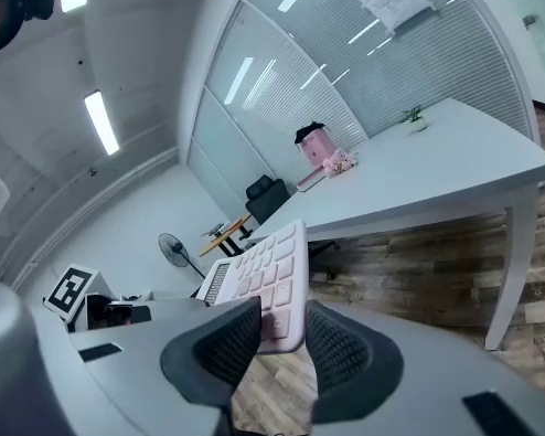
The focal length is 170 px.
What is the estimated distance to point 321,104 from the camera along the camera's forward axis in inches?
43.77

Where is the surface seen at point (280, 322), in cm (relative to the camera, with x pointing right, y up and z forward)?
(0.5, -7.4, 10.7)

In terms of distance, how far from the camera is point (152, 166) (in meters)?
3.065

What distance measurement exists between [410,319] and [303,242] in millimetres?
970

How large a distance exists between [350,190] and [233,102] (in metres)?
1.802

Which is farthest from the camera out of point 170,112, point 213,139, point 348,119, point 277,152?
point 170,112

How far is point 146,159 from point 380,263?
4585 millimetres

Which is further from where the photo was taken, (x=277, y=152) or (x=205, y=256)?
(x=205, y=256)

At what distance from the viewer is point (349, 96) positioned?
0.963m

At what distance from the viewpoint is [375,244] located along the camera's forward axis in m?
1.252

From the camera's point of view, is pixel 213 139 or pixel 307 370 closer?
pixel 307 370

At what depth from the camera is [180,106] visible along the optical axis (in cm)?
227.8

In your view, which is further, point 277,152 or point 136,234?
point 136,234

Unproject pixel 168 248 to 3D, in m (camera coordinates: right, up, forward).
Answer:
(-2.133, -0.627, 3.107)

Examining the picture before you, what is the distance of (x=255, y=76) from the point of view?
50.46 inches

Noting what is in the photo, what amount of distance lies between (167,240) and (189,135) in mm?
2074

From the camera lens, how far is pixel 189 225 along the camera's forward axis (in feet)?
11.323

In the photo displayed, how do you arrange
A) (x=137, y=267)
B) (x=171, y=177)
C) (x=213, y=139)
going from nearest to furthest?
1. (x=213, y=139)
2. (x=137, y=267)
3. (x=171, y=177)

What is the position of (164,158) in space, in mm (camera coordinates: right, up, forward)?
(-2350, 1286, 3203)

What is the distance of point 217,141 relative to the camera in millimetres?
2261

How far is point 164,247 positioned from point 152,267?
54.4 centimetres

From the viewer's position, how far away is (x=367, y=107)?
3.053 ft

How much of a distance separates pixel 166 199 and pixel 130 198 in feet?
2.763
